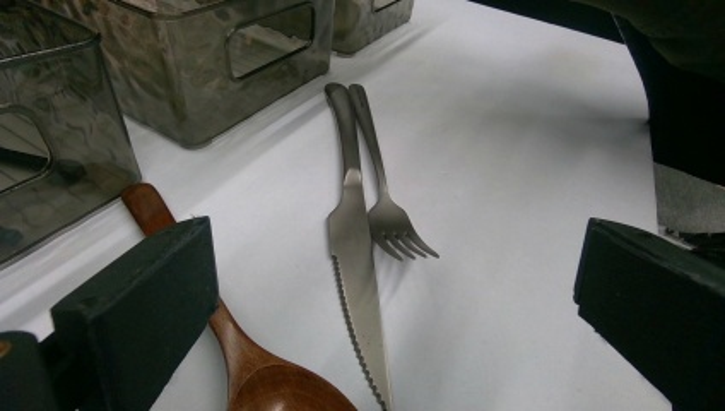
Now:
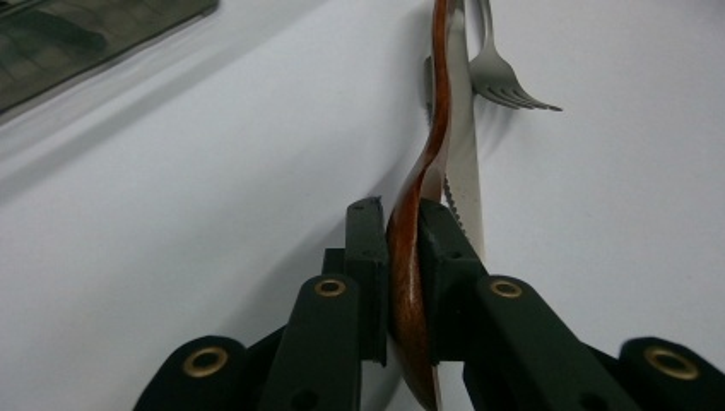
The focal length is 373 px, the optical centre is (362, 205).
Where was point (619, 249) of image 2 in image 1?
[514, 373]
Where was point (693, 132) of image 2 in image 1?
[560, 250]
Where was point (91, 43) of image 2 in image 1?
[6, 240]
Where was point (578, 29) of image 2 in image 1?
[458, 172]
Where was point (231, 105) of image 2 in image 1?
hidden
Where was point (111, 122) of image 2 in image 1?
[17, 315]
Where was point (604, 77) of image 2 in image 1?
[483, 211]
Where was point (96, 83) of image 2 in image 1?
[6, 275]
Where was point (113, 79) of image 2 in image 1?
[25, 269]
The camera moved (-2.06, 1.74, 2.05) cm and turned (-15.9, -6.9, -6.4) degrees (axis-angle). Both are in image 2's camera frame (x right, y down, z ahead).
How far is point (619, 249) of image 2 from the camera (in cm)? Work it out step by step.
Same point in image 1: (514, 373)
Lens distortion: small
With the camera's turn undone = (514, 373) rotated by (15.9, 6.9, 6.4) degrees = (539, 283)
Shift in x = 539 - 619 = -80 px
Pixels from centre = 539 - 362 = 177 px
Depth = (focal length · move right - pixels from centre · move ahead) / shift = (373 · (-2.06) - 177 · 2.05) / (-80) = (-768.38 - 362.85) / (-80) = -1131.23 / (-80) = 14.1 cm
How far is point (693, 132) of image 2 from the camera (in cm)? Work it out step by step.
Same point in image 1: (560, 250)
Lens distortion: small
With the camera's turn undone = (560, 250) rotated by (15.9, 6.9, 6.4) degrees = (620, 172)
Shift in x = 620 - 693 = -73 px
Pixels from centre = 620 - 362 = 258 px
Depth = (focal length · move right - pixels from centre · move ahead) / shift = (373 · (-2.06) - 258 · 2.05) / (-73) = (-768.38 - 528.9) / (-73) = -1297.28 / (-73) = 17.8 cm
